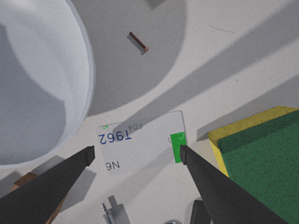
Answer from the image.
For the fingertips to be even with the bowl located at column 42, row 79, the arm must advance 1 cm.
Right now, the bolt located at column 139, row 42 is 10 cm from the gripper tips.
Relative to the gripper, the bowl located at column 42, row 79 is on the left.
